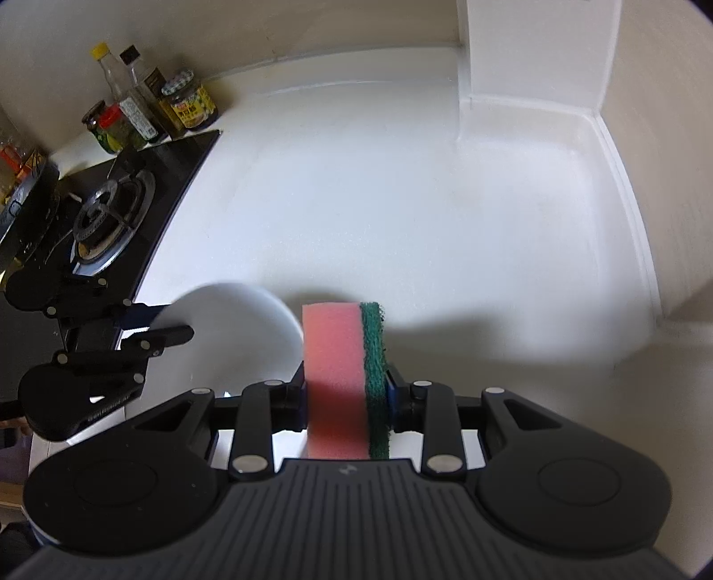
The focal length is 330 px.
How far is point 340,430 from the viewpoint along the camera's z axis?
0.11 m

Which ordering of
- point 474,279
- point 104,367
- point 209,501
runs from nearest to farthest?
point 209,501
point 104,367
point 474,279

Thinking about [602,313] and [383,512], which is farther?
[602,313]

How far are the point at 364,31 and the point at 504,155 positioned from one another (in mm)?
253

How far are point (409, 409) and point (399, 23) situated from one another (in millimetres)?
446

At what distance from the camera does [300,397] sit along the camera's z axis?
10.2 cm

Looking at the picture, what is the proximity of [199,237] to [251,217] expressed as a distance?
0.07m

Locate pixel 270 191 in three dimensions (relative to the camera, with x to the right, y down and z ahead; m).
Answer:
(-0.082, -0.108, 0.344)

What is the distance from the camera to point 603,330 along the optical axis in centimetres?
21.0

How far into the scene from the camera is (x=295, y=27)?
1.145ft

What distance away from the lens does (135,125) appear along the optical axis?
44.8cm

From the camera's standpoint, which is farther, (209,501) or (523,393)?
(523,393)

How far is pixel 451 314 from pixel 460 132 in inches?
7.84

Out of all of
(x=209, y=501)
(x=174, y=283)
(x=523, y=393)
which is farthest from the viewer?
(x=174, y=283)

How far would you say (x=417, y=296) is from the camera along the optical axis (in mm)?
261

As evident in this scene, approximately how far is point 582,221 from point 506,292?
114 mm

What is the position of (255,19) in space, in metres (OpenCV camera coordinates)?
(-0.128, -0.380, 0.338)

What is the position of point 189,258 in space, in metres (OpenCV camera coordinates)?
(-0.172, -0.036, 0.335)

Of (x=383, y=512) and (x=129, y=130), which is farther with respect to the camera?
(x=129, y=130)

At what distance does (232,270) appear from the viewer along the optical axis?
314 millimetres

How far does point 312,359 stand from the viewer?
0.375ft

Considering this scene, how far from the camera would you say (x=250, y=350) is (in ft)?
0.83

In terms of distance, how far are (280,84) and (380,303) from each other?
1.257 feet
